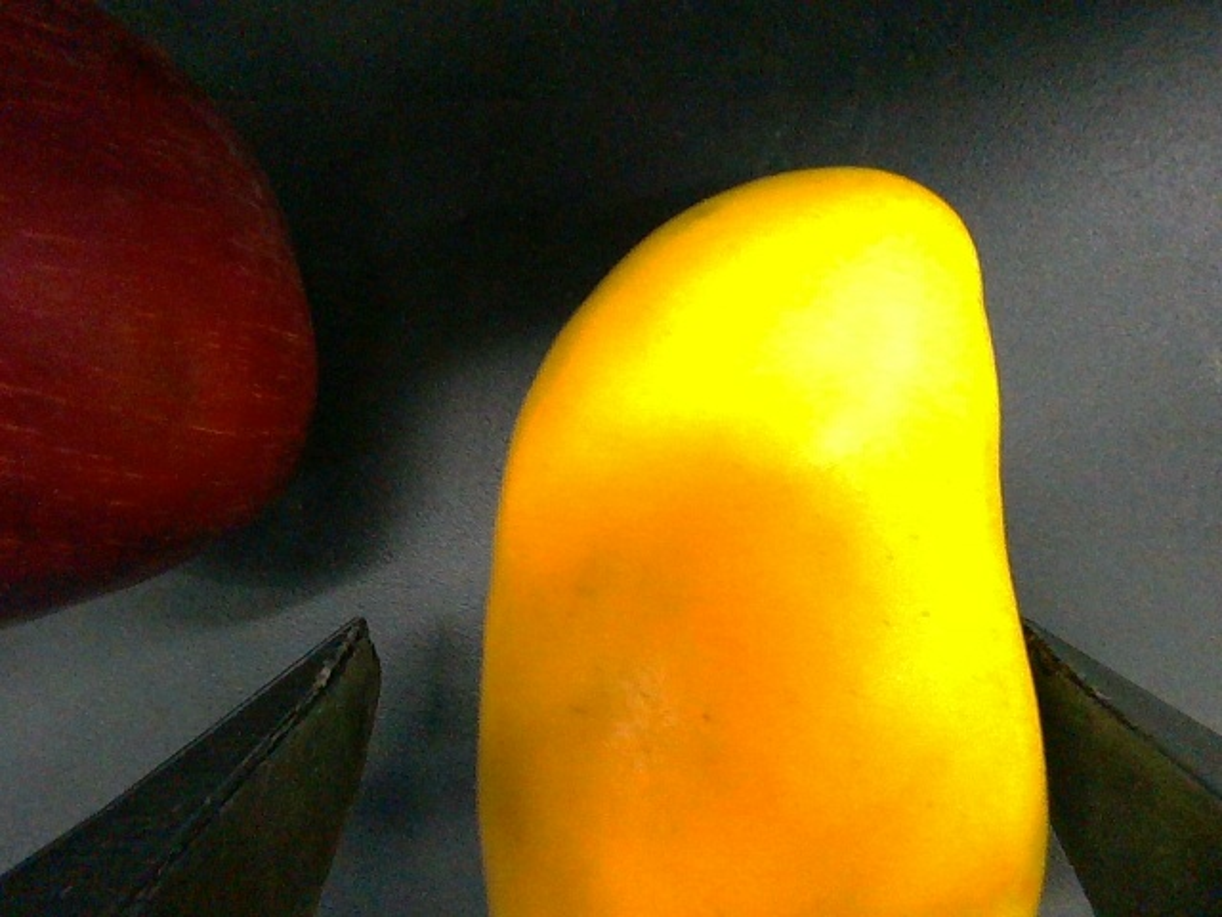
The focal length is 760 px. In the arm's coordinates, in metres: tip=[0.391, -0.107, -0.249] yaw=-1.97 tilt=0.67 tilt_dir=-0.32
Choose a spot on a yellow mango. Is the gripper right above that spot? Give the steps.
Yellow mango: at (764, 574)
Where the gripper would land: (671, 638)
Offset right in the picture: about 0.007 m
Offset up in the picture: about 0.008 m
Picture right, in the arm's axes = (cos(yaw), sin(yaw)) = (cos(-1.97), sin(-1.97)) = (-0.389, -0.921)
Picture up, in the arm's axes = (-sin(yaw), cos(yaw)) = (0.921, -0.389)
Move = offset right * picture right + offset up * picture up = 0.007 * (-0.389, -0.921) + 0.008 * (0.921, -0.389) = (0.005, -0.010) m
Goal = tip + move = (0.391, -0.107) + (0.005, -0.010) = (0.396, -0.117) m
Length of the move = sqrt(0.005^2 + (-0.010)^2) = 0.011 m
Lined up (within 0.02 m)? 0.011 < 0.02, so yes
